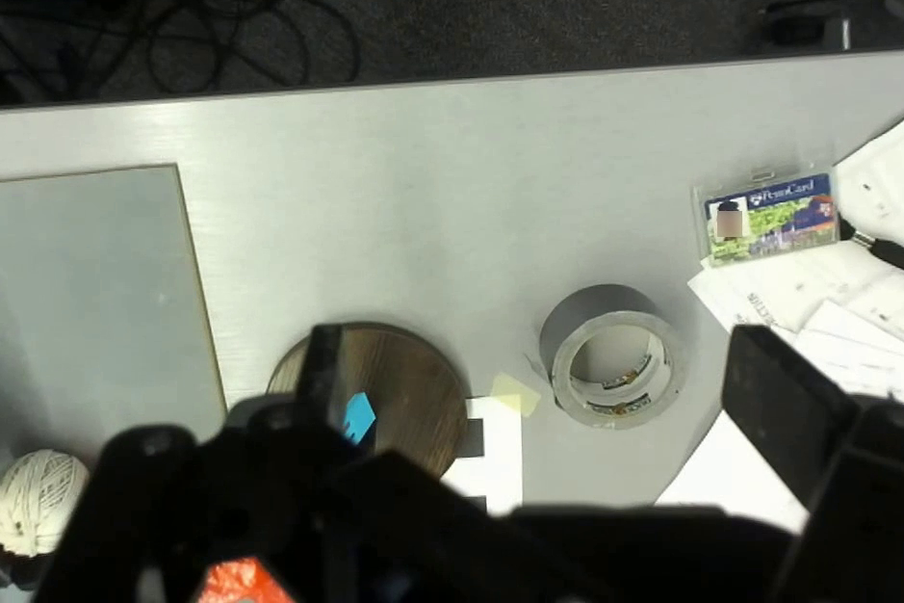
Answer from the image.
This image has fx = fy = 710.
**Question:** So how far away from us is the twine ball in this picture? Tell me briefly.
**Answer:** The depth is 548 millimetres.

**Question:** camera to the grey tape roll distance pls
Tell me briefly.
**Answer:** About 566 millimetres.

**Question:** Looking at the picture, what's the actual width of the grey tape roll? Tell me briefly.
**Answer:** 95 millimetres

